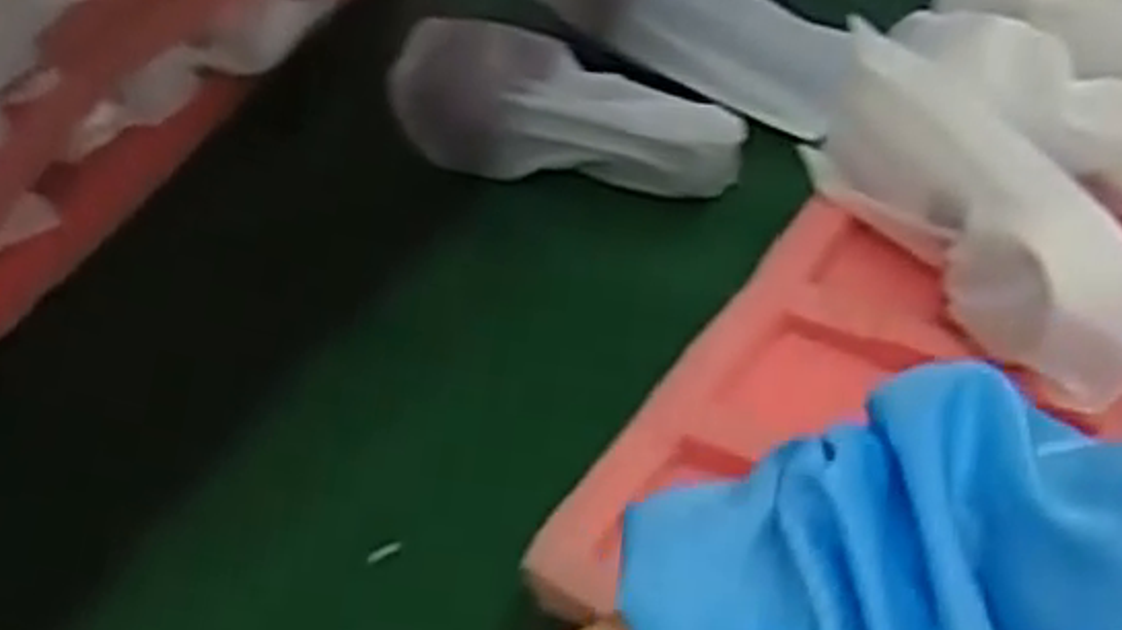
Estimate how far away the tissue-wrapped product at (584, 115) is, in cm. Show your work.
Edges: (387, 74), (740, 164)
True span ≈ 17.9 cm
Apparent span = sqrt((740 - 387)^2 + (164 - 74)^2) = 364 px
Focal length ≈ 1360 px
Depth = focal length * true span / apparent span = 1360 * 17.9 / 364 = 66.9 cm
